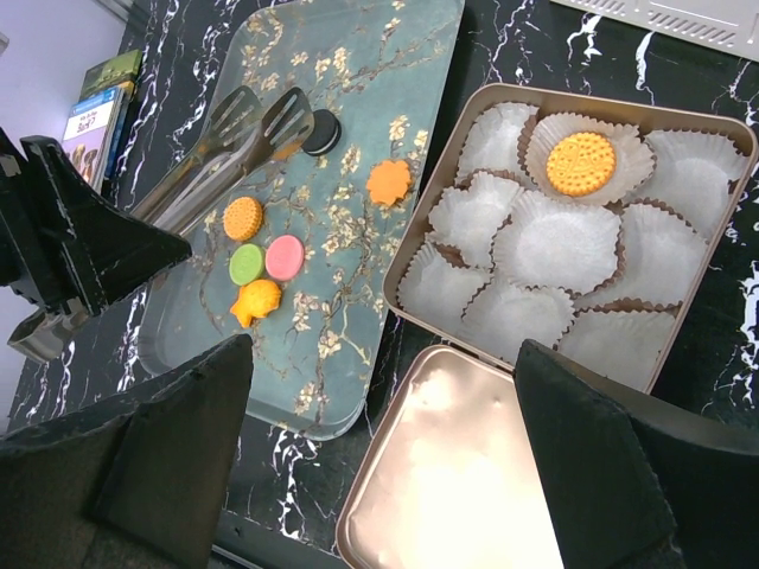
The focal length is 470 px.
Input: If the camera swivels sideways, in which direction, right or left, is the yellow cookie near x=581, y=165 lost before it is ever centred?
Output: left
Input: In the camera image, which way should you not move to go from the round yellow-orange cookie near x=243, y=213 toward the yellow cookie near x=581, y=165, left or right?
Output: left
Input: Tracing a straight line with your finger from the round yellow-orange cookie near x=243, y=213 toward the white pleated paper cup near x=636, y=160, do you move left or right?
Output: right
